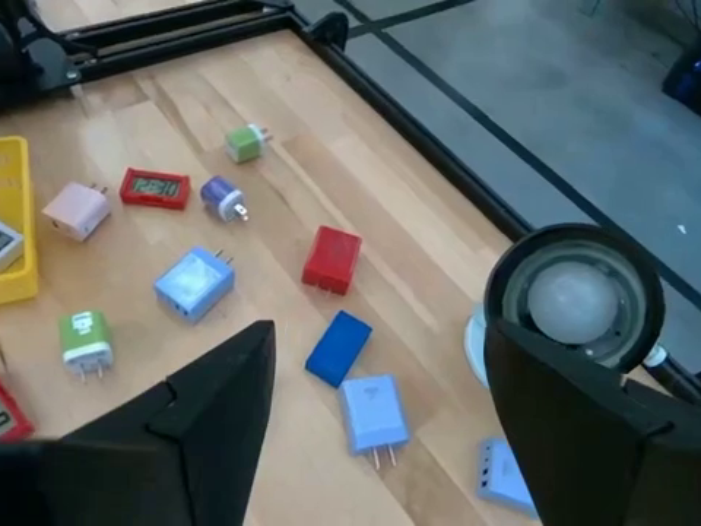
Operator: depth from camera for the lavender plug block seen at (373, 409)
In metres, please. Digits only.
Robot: 0.38
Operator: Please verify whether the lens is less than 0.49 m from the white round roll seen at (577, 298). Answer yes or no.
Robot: yes
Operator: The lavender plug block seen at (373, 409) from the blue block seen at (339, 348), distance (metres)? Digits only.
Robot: 0.06
